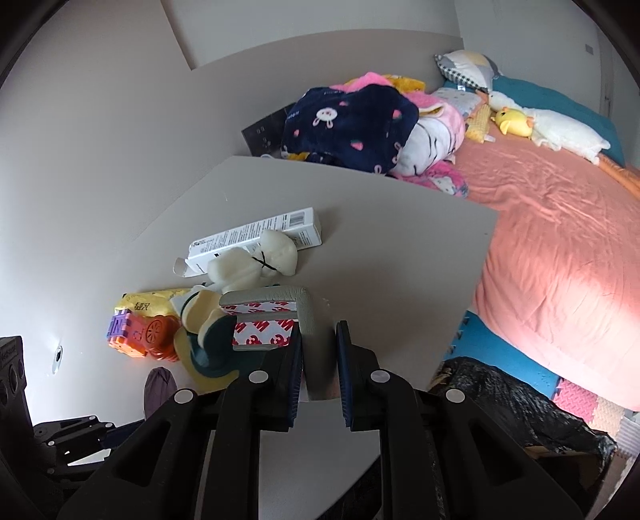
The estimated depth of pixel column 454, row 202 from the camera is 21.8 cm.
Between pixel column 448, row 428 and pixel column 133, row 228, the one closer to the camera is pixel column 448, row 428.
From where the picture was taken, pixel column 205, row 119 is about 38.1 cm away.
